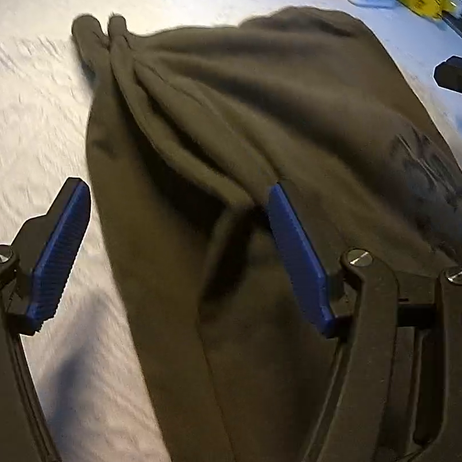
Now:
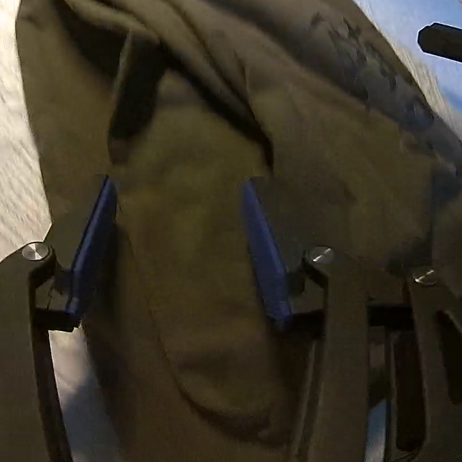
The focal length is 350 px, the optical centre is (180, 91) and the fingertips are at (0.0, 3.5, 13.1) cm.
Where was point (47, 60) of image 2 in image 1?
[127, 207]
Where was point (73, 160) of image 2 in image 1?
[165, 326]
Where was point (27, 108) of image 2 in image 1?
[110, 258]
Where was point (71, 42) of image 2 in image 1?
[153, 189]
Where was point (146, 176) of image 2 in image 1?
[236, 332]
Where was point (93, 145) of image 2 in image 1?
[183, 311]
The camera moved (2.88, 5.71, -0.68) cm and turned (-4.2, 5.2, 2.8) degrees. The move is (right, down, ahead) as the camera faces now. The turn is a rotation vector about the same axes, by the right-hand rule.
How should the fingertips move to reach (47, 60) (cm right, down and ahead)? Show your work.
In image 1: (127, 207)
Lens distortion: small
Corrected for the turn = (127, 207) rotated by (4.2, -5.2, -2.8) degrees = (101, 184)
Shift in y = 184 − 60 = 124 px
Pixels from centre = 184 − 91 = 93 px
Depth = (focal length × move down − pixels from centre × move ahead) ÷ shift = (350 × 5.71 − 93 × (-0.68)) ÷ 124 = (1998.5 − (-63.24)) ÷ 124 = 2061.74 ÷ 124 = 16.6 cm
Right of the camera ≈ -6.7 cm
Down from the camera ≈ -1.5 cm
Offset = (right, down, depth) − fingertips = (-6.7, -1.5, 16.6) − (0.0, 3.5, 13.1) = (-6.7, -5.0, 3.5) cm
Is that point where the fingertips would close? no
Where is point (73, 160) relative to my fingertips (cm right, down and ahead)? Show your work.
In image 1: (165, 326)
Lens distortion: too large to triangulate
Depth by eye ≈ 13.8 cm
Right of the camera ≈ -4.4 cm
Down from the camera ≈ 2.9 cm
Offset = (right, down, depth) − fingertips = (-4.4, 2.9, 13.8) − (0.0, 3.5, 13.1) = (-4.4, -0.6, 0.7) cm
Is that point where the fingertips would close? maybe
